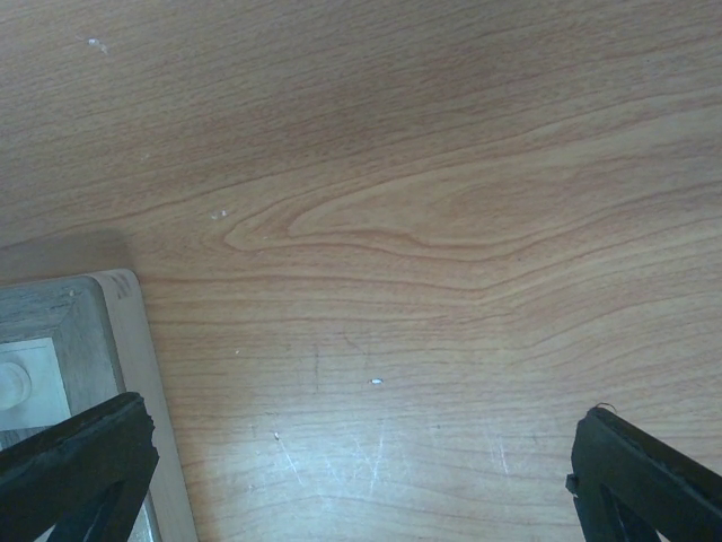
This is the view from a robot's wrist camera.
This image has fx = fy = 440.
Q1. Give the depth of the spot at pixel <100, 297> relative to the camera. Measure in millimeters.
A1. Approx. 159 mm

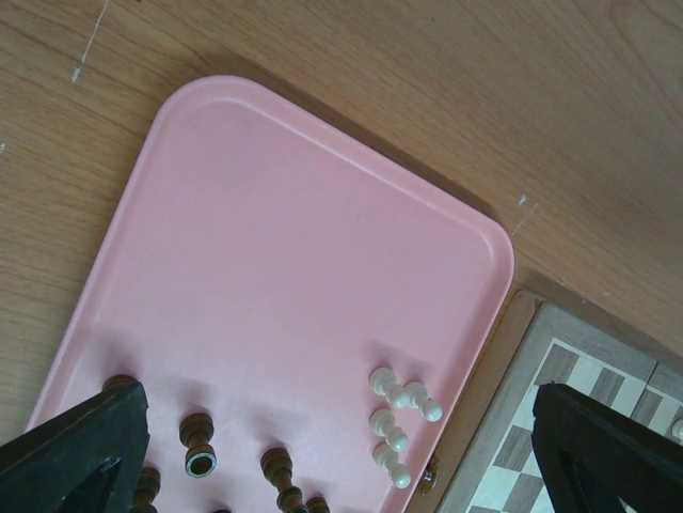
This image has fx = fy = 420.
Q2. Give the depth of the spot at pixel <378, 445> relative to the camera. Measure in millimeters.
A2. Approx. 265 mm

